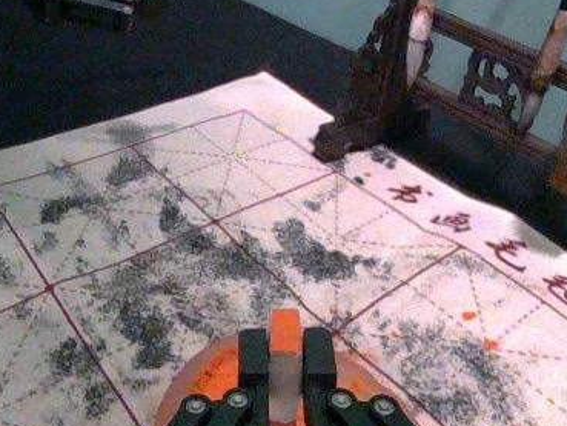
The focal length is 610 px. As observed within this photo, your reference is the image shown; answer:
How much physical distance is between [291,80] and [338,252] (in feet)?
0.713

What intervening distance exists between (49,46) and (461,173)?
0.369 metres

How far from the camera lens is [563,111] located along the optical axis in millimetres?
436

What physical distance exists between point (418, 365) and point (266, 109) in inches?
9.62

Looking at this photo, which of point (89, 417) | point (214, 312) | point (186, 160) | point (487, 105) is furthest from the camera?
point (186, 160)

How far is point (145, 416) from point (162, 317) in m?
0.052

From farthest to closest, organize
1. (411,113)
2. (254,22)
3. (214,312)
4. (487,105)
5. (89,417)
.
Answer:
(254,22), (411,113), (487,105), (214,312), (89,417)

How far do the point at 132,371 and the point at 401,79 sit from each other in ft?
0.794

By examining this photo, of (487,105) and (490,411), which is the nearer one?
(490,411)

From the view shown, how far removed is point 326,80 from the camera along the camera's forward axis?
0.514m

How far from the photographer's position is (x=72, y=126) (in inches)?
16.53

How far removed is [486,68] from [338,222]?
0.405 feet

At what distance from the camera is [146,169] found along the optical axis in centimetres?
38.6

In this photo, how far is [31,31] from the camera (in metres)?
0.548

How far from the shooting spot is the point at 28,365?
0.863 feet

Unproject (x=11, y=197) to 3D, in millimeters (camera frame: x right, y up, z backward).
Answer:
(-160, 9, -350)

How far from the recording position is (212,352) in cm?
25.2

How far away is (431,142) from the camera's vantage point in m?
0.442

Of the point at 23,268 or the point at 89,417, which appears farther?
the point at 23,268

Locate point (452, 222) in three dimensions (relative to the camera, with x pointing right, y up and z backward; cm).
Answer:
(10.0, -0.5, -36.7)

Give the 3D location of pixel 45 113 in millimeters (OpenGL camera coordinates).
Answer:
(-175, 73, -432)

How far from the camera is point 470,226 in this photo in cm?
36.4

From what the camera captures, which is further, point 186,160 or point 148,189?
point 186,160
